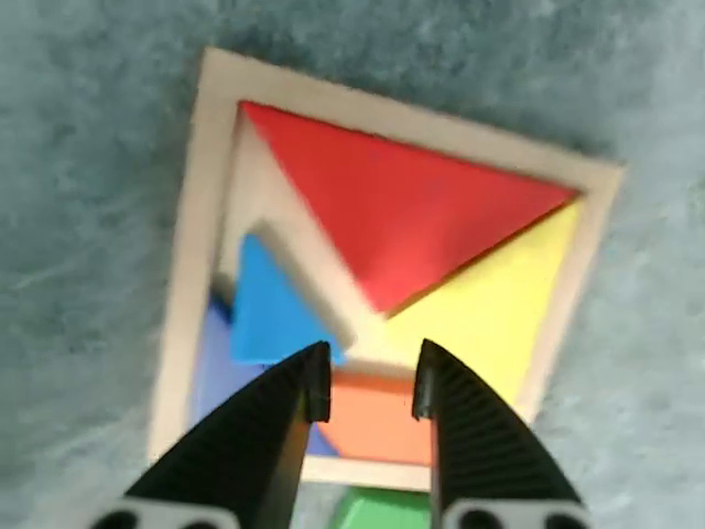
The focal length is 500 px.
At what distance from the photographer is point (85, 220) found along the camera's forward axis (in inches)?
5.27

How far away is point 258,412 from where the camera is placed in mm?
97

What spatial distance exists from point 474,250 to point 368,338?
0.142 ft

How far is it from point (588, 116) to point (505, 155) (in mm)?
34

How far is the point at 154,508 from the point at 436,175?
102mm

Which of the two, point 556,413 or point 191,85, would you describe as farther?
point 556,413

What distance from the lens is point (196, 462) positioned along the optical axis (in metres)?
0.084

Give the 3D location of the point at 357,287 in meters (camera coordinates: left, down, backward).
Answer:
(0.002, 0.006, -0.145)

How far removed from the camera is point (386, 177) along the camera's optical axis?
0.136m

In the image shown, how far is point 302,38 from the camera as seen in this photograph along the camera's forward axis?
13.1cm

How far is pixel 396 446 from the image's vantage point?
16.3 cm

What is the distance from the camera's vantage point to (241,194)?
0.138m

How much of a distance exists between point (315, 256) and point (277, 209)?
0.058 ft

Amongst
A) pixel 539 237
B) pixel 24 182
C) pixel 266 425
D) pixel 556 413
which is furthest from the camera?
pixel 556 413

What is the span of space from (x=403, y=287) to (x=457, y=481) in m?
0.070

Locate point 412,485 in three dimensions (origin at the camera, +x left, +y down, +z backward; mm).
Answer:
(-16, 75, -169)

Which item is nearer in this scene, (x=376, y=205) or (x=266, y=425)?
(x=266, y=425)

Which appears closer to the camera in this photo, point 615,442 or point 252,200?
point 252,200

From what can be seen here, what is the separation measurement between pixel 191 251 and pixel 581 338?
13.3cm

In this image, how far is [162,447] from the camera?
0.150 metres

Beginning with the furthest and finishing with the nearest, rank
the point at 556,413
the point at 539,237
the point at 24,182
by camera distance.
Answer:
the point at 556,413 → the point at 539,237 → the point at 24,182

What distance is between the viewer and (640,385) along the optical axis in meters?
0.187

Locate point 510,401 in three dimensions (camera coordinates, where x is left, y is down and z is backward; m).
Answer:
(-0.049, 0.046, -0.167)
